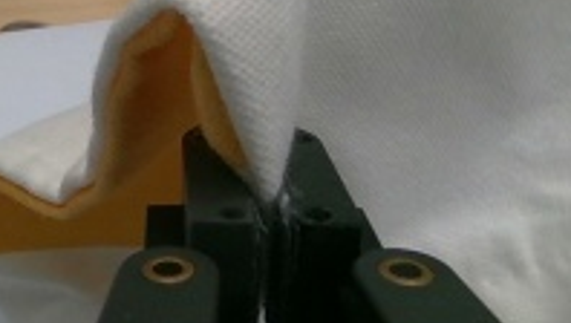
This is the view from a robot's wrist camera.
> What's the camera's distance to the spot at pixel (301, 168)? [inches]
The camera is 3.8 in from the spot at pixel (301, 168).
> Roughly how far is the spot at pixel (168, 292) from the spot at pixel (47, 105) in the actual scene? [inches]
About 12.0 in apart.
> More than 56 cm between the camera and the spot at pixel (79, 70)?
no
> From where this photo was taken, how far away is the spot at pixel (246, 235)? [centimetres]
Its depth is about 8.1 cm.
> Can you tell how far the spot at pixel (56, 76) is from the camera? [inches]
Estimated at 14.4 in.
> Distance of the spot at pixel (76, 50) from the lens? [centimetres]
Its depth is about 39.1 cm.
